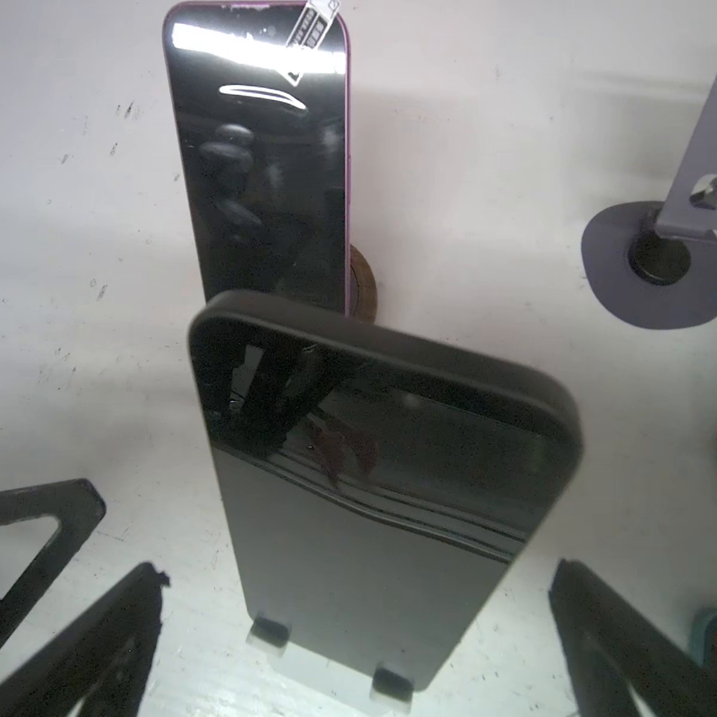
Q1. Of the black phone seen at (380, 496) and the purple phone seen at (267, 174), which is farther away from the fingertips on the gripper?
A1. the purple phone

Q2. Say the white phone stand seen at (267, 640) slides left. Does it end up farther from the gripper?
A2. yes

Q3. Would getting the white phone stand seen at (267, 640) to the black phone seen at (380, 496) involve moving it closer to the camera or farther from the camera?
A3. closer

Q4. To be placed on the purple phone seen at (267, 174), does the white phone stand seen at (267, 640) have to go down or up in the frame?
A4. up

